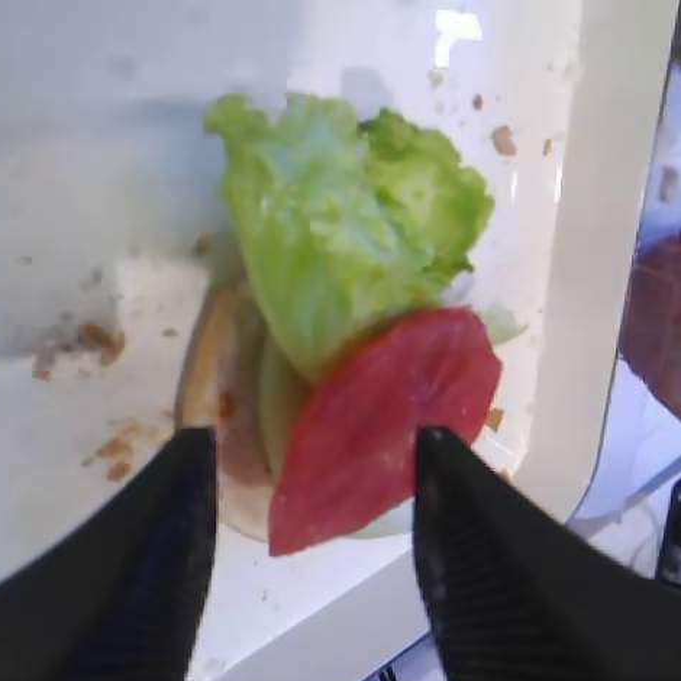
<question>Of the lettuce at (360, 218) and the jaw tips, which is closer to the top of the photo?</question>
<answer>The lettuce at (360, 218)</answer>
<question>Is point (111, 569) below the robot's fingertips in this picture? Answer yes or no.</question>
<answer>Yes</answer>
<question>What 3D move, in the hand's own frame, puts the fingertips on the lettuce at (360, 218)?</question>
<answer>0.8 cm right; 4.0 cm up; 2.2 cm forward</answer>
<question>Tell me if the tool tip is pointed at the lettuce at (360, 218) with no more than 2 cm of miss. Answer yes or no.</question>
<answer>No</answer>
